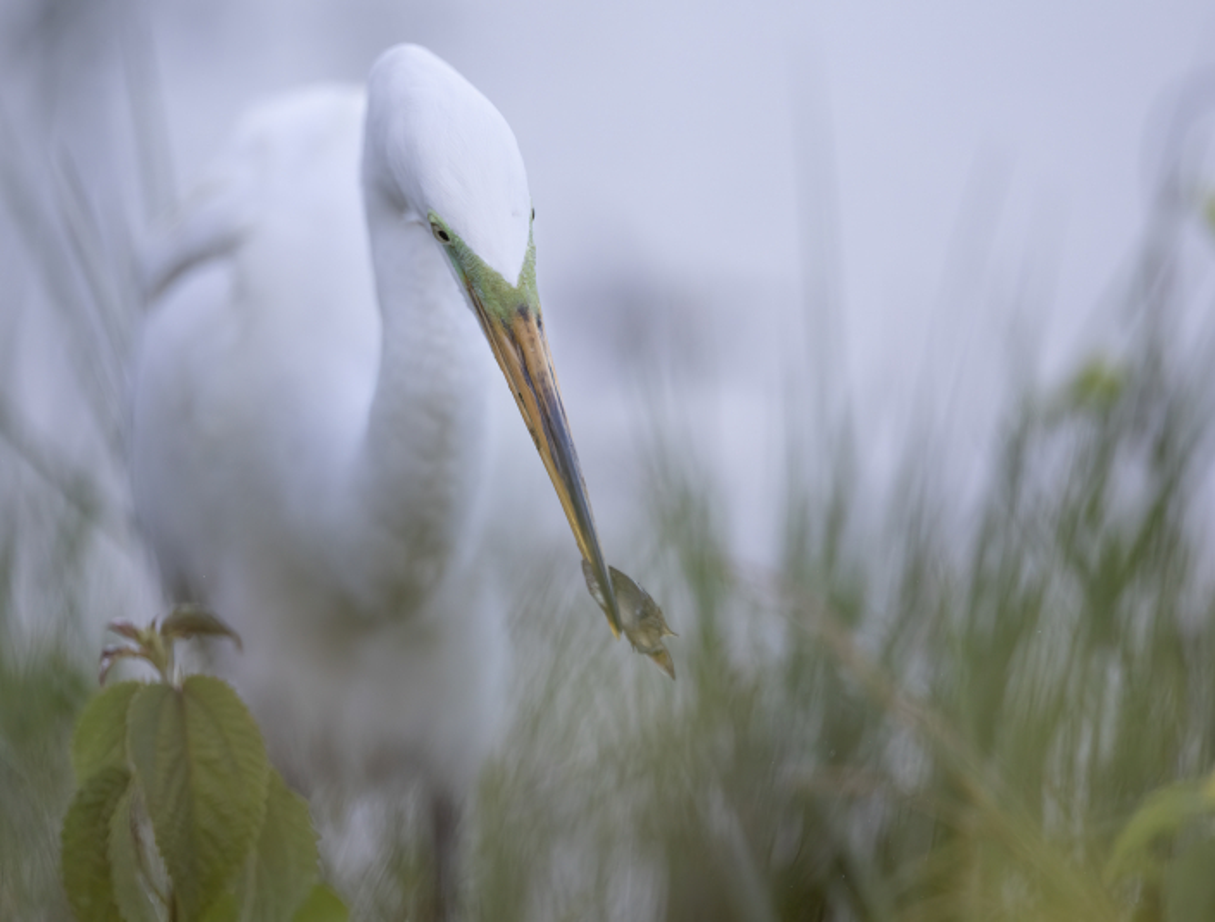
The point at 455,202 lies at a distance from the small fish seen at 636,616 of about 15 cm.
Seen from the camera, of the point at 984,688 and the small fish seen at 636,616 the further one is the point at 984,688.
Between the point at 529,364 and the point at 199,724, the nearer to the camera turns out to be the point at 199,724.
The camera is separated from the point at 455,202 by 63 cm.
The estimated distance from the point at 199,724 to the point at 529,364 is 17 cm.
